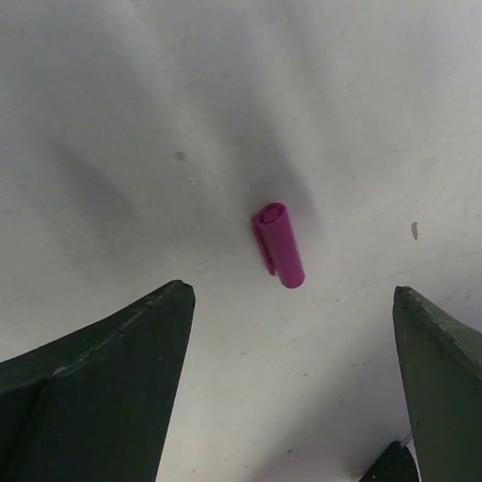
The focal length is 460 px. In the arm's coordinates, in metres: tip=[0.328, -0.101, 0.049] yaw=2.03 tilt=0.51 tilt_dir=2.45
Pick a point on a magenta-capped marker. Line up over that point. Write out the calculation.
Magenta-capped marker: at (272, 229)
Where the gripper would land: (249, 230)
Offset right in the picture ~ 0.008 m
Offset up in the picture ~ 0.002 m
Picture right, in the arm's axes = (cos(yaw), sin(yaw)) = (cos(2.03), sin(2.03)) = (-0.443, 0.896)
Picture up, in the arm's axes = (-sin(yaw), cos(yaw)) = (-0.896, -0.443)
Move = offset right * picture right + offset up * picture up = 0.008 * (-0.443, 0.896) + 0.002 * (-0.896, -0.443) = (-0.005, 0.006) m
Target = tip + move = (0.328, -0.101) + (-0.005, 0.006) = (0.323, -0.095) m
Distance to move = sqrt((-0.005)**2 + 0.006**2) = 0.008 m
Already lined up (within 0.02 m)? 0.008 < 0.02, so yes
